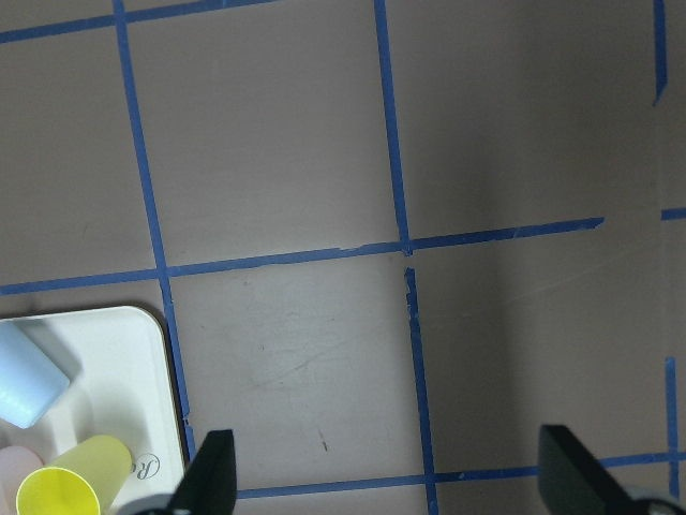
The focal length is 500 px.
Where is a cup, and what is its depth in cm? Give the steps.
Pixel: (81, 482)
Edge pixels: (30, 474), (128, 474)
Apparent size = 128 - 30 = 98 px
True size: about 8.9 cm
Depth = focal length * true size / apparent size = 500 * 8.9 / 98 = 45.4 cm
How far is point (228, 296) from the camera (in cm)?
49.1
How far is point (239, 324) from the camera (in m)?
0.495
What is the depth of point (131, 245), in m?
0.489
